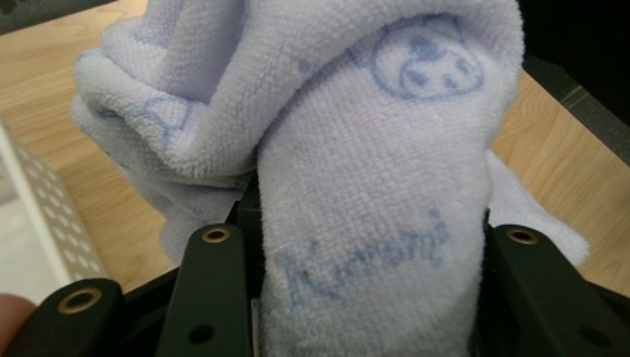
**Depth reading at the spot at <202, 149>?**
Depth: 7.6 cm.

**Range to the spot at <407, 89>?**
Around 6.5 cm.

**Measure the spot at <202, 149> to the spot at <311, 173>, straight line.**
My estimate is 2.8 cm.

**The spot at <67, 258> further away than the spot at <290, 293>? (yes/no)**
Yes

**I'd like the distance from the camera to the spot at <311, 173>.**
Maybe 6.8 cm.

**Estimate the distance from the camera to the spot at <501, 92>.**
Looks like 6.8 cm.

**distance from camera to the spot at <223, 125>?**
7.2 cm or so.

